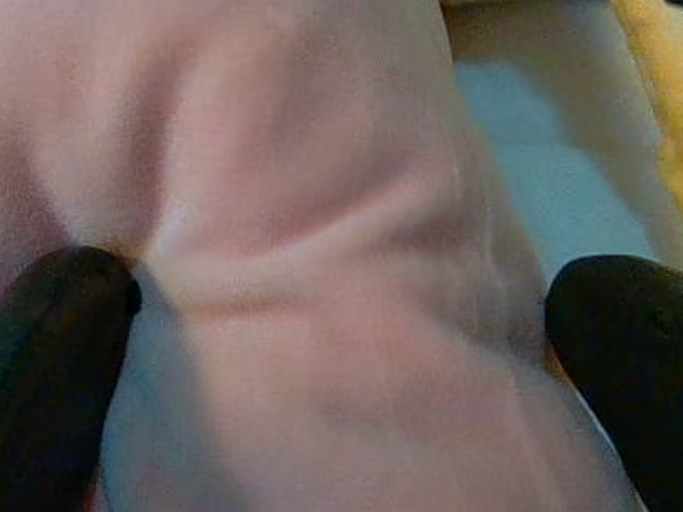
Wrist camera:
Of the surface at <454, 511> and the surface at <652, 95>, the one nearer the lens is the surface at <454, 511>.
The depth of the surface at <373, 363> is 8.2 centimeters.
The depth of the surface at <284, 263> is 8.9 centimeters.
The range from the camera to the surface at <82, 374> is 8.0 centimeters.
